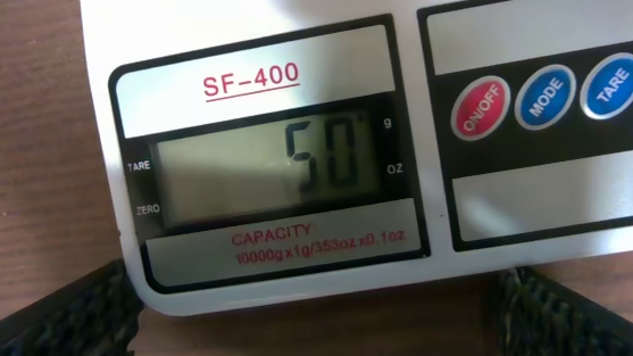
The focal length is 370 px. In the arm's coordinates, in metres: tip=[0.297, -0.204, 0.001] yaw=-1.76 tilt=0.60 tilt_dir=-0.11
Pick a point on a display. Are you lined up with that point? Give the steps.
Display: at (292, 162)
Where the gripper would land if lowered vertically: (315, 281)
Offset right in the picture ≈ -0.005 m
Offset up in the picture ≈ 0.030 m
Picture right, in the arm's axes = (cos(yaw), sin(yaw)) = (cos(-1.76), sin(-1.76)) = (-0.188, -0.982)
Picture up, in the arm's axes = (-sin(yaw), cos(yaw)) = (0.982, -0.188)
Move = offset right × picture right + offset up × picture up = -0.005 × (-0.188, -0.982) + 0.030 × (0.982, -0.188) = (0.030, -0.001) m
Goal = tip + move = (0.297, -0.204) + (0.030, -0.001) = (0.327, -0.205) m
Length of the move = √(0.030² + (-0.001)²) = 0.030 m
Lined up (within 0.02 m)? 0.030 ≥ 0.02, so no
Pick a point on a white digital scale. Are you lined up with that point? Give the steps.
White digital scale: at (389, 110)
Where the gripper would land if lowered vertically: (315, 281)
Offset right in the picture ≈ 0.017 m
Offset up in the picture ≈ 0.042 m
Picture right, in the arm's axes = (cos(yaw), sin(yaw)) = (cos(-1.76), sin(-1.76)) = (-0.188, -0.982)
Picture up, in the arm's axes = (-sin(yaw), cos(yaw)) = (0.982, -0.188)
Move = offset right × picture right + offset up × picture up = 0.017 × (-0.188, -0.982) + 0.042 × (0.982, -0.188) = (0.038, -0.025) m
Goal = tip + move = (0.297, -0.204) + (0.038, -0.025) = (0.335, -0.229) m
Length of the move = √(0.038² + (-0.025)²) = 0.045 m
Lined up (within 0.02 m)? 0.045 ≥ 0.02, so no
